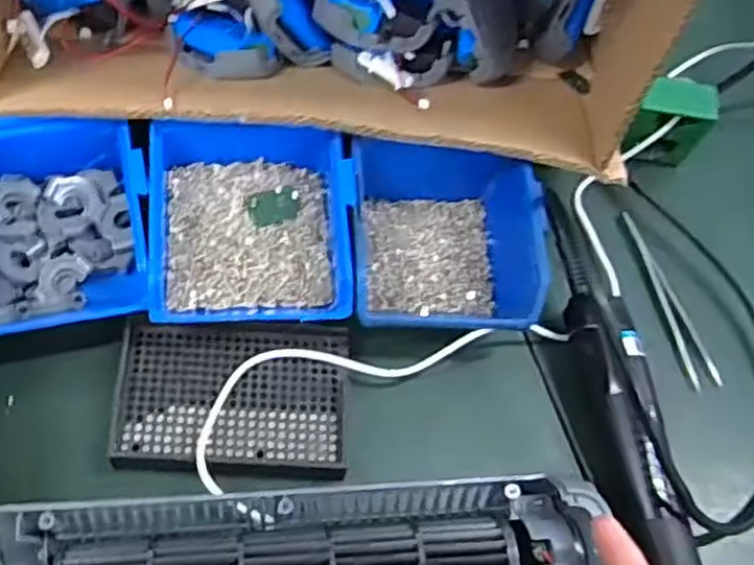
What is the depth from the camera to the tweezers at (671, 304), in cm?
50.1
